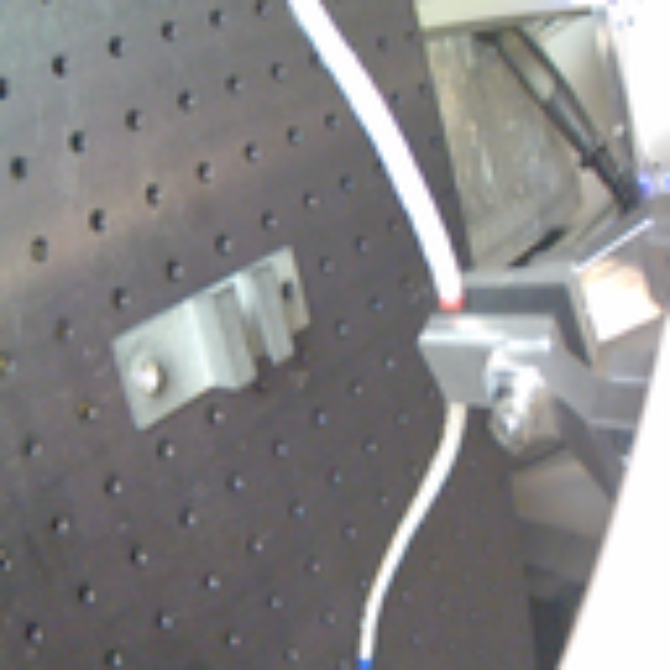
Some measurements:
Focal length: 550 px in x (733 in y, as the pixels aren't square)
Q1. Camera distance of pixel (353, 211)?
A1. The scene depth at pixel (353, 211) is 0.277 m.

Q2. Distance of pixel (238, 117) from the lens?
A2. In this image, the depth of pixel (238, 117) is roughly 0.237 m.

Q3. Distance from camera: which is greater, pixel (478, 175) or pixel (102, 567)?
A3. Seen from the camera, of pixel (478, 175) and pixel (102, 567) the further one is pixel (478, 175).

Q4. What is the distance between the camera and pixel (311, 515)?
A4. The camera is separated from pixel (311, 515) by 0.261 m.

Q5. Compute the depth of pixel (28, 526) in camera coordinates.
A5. From the viewpoint of this photo, pixel (28, 526) is 0.182 m away.

